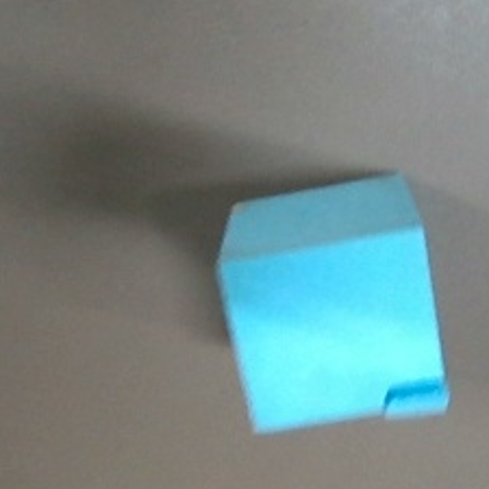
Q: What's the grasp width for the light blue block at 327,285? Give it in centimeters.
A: 6.3
